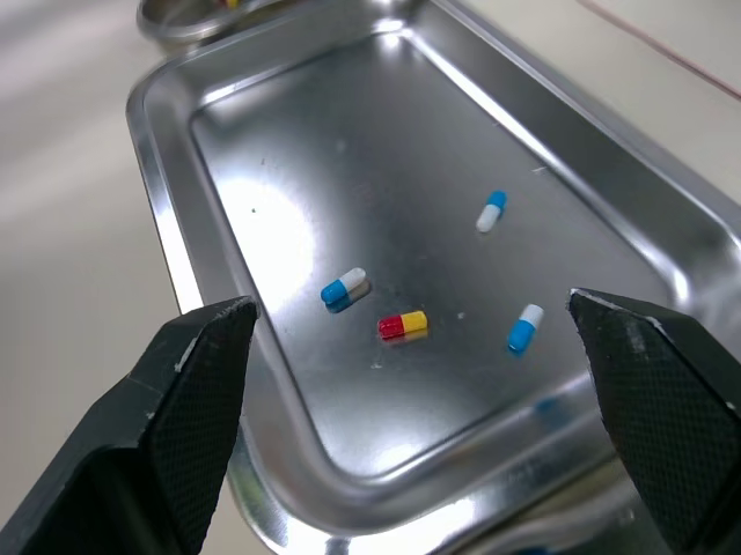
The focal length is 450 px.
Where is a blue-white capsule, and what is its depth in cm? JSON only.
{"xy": [353, 278], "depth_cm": 19.6}
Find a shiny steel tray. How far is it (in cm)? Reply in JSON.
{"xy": [343, 135], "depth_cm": 25.5}
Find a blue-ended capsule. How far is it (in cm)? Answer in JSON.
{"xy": [492, 211], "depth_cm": 20.5}
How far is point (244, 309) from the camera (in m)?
0.09
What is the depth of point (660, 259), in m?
0.18
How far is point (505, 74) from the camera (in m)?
0.24
